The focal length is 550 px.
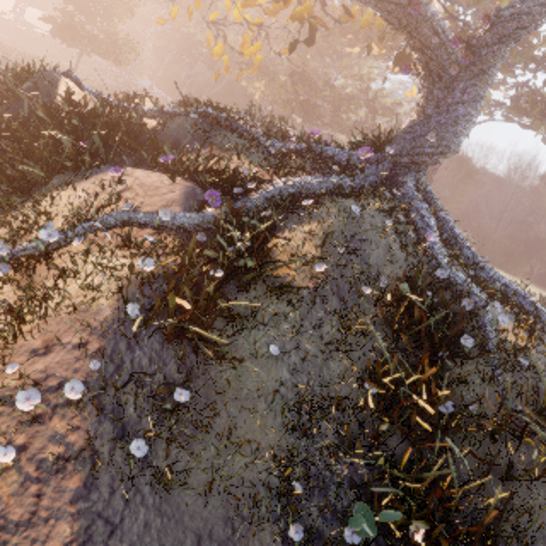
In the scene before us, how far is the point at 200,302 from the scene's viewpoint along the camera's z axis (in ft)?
27.7

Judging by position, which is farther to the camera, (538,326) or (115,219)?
(538,326)

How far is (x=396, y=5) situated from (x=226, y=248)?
345 inches

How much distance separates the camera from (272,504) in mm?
7828

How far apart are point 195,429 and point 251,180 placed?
583cm

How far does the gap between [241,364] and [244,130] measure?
26.3ft

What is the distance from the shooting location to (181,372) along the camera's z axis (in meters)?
8.34

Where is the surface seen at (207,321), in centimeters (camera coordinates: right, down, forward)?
(-98, 72, 875)

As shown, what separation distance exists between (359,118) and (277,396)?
159 feet

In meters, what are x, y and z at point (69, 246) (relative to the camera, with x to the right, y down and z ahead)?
(-3.39, -0.50, 9.54)

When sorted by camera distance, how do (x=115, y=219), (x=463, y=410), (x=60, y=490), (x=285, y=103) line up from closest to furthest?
(x=60, y=490) < (x=463, y=410) < (x=115, y=219) < (x=285, y=103)

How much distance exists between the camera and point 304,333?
32.1 feet

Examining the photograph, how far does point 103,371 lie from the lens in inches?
304

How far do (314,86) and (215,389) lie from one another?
139 ft

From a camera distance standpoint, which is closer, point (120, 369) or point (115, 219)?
point (120, 369)

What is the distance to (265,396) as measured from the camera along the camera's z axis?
8.60m

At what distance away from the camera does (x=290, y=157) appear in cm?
1429

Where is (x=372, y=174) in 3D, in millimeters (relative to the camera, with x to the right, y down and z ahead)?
(2709, -2665, 14247)

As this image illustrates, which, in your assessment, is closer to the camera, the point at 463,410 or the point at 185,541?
the point at 185,541

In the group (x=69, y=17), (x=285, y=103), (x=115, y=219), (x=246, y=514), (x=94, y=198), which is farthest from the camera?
(x=285, y=103)

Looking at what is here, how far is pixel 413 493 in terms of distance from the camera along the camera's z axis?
25.8 feet

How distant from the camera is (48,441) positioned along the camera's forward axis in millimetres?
7190

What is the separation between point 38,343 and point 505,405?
740 cm
